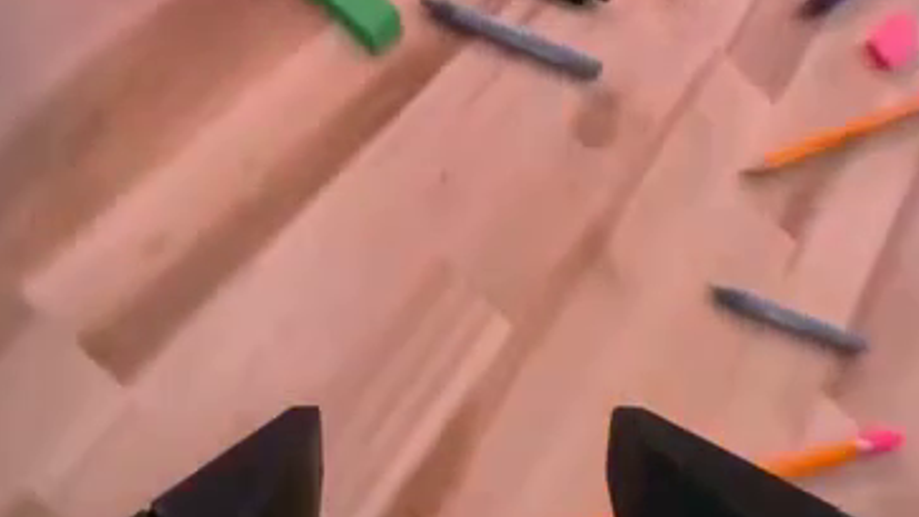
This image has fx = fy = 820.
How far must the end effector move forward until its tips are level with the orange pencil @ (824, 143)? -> 32.5 centimetres
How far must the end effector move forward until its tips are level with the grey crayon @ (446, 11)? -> 27.0 centimetres
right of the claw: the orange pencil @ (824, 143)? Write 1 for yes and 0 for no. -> 1
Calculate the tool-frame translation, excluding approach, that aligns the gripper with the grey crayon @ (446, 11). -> 0.6 centimetres to the right; 5.4 centimetres up
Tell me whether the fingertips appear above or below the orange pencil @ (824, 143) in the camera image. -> below
